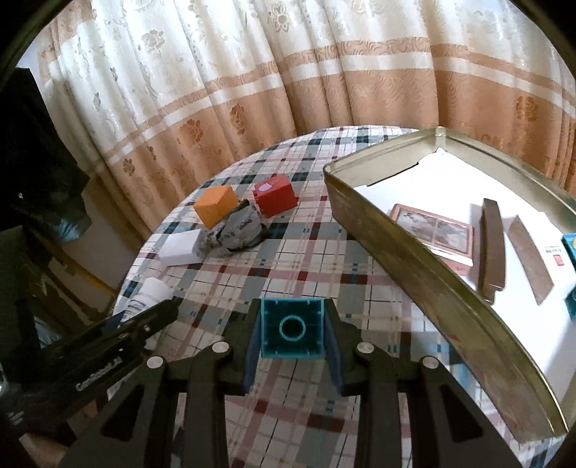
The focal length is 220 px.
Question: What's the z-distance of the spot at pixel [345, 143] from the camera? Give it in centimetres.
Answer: 33.2 cm

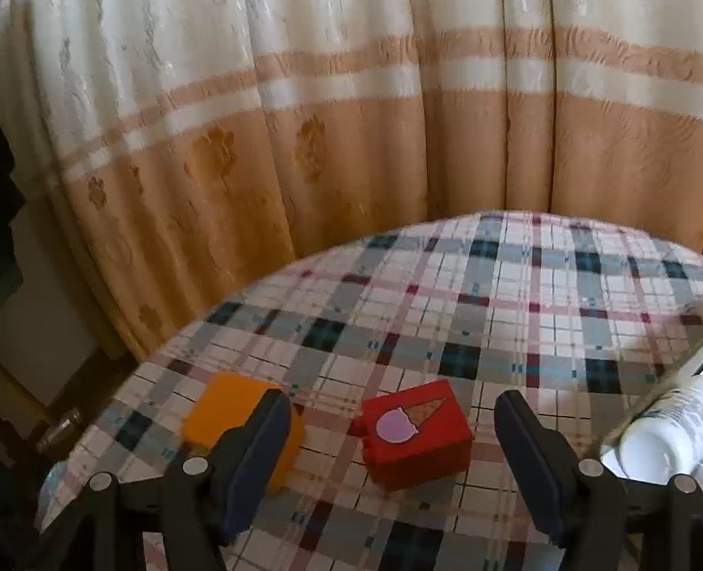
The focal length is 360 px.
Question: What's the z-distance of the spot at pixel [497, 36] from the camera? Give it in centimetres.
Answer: 25.2 cm

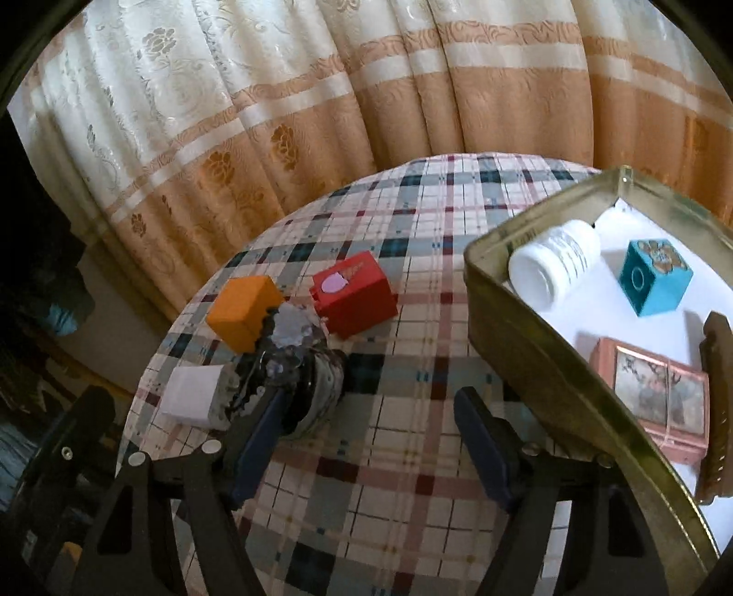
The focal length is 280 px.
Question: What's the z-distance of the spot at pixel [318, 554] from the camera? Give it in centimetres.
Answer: 9.1 cm

